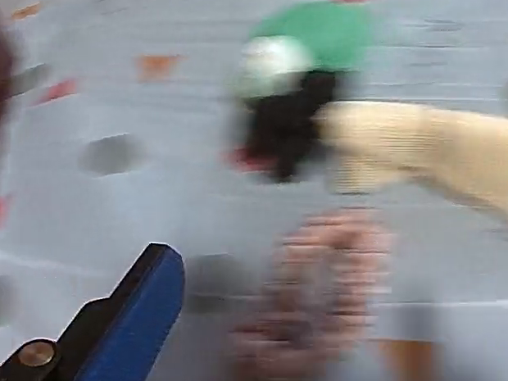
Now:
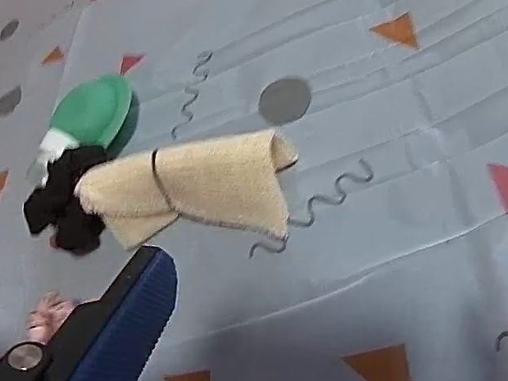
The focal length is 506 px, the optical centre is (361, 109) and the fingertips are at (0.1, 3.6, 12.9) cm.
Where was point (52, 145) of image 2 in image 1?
[288, 56]
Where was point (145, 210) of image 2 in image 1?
[394, 161]
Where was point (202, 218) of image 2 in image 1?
[455, 188]
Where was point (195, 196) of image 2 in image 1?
[465, 165]
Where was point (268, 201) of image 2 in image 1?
out of view
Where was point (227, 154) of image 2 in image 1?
out of view
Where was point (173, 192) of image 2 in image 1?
[441, 154]
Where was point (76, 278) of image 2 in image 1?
[269, 205]
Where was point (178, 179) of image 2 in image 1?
[454, 143]
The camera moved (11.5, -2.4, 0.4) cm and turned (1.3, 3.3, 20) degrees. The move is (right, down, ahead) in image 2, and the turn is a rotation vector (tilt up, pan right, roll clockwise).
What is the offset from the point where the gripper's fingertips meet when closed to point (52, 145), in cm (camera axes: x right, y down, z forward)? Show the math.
In image 1: (288, 56)
Lens distortion: too large to triangulate
Depth ≈ 26.0 cm
Right of the camera ≈ -18.4 cm
Down from the camera ≈ 2.2 cm
Offset = (right, down, depth) − fingertips = (-18.4, 2.2, 26.0) − (0.1, 3.6, 12.9) = (-18.5, -1.4, 13.1) cm
Between the fingers? no
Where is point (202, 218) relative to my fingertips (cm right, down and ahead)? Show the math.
In image 1: (455, 188)
Lens distortion: small
Without the rotation = (455, 188) rotated by (-1.3, -3.3, -20) degrees = (449, 167)
Disparity in x = 449 − 202 = 247 px
Pixels from centre = 449 − 361 = 88 px
Depth = (focal length × move right − pixels from centre × move ahead) ÷ disparity = (506 × 11.5 − 88 × 0.4) ÷ 247 = (5819 − 35.2) ÷ 247 = 5783.8 ÷ 247 = 23.4 cm
Right of the camera ≈ -7.8 cm
Down from the camera ≈ 5.3 cm
Offset = (right, down, depth) − fingertips = (-7.8, 5.3, 23.4) − (0.1, 3.6, 12.9) = (-7.9, 1.7, 10.5) cm
Between the fingers? no
